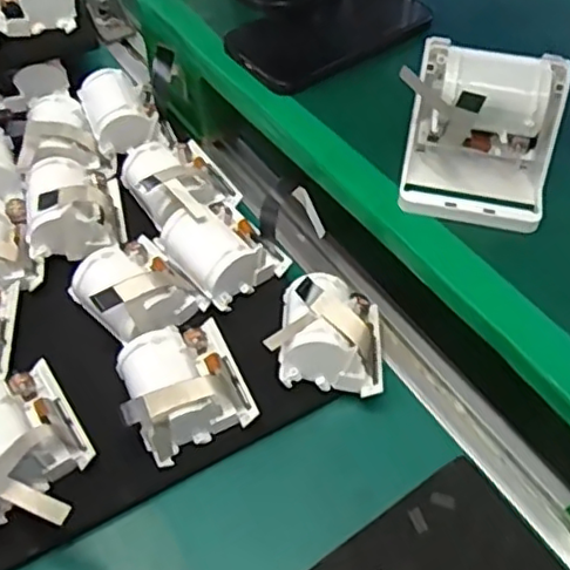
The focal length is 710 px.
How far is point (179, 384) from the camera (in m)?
0.422
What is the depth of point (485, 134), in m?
0.402
